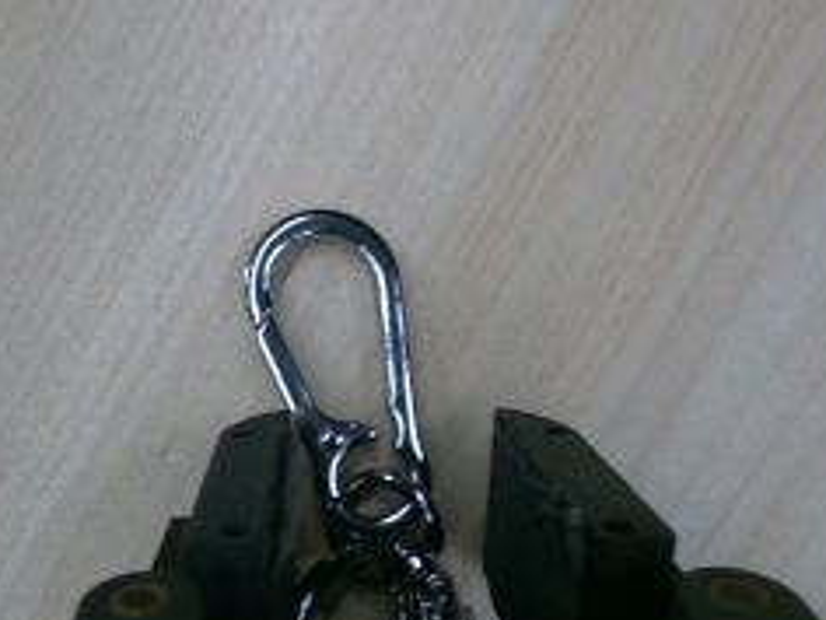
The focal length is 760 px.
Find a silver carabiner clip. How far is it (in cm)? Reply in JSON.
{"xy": [334, 436], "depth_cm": 10.6}
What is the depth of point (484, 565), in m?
0.108
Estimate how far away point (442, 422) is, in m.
0.110
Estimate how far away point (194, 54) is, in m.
0.109
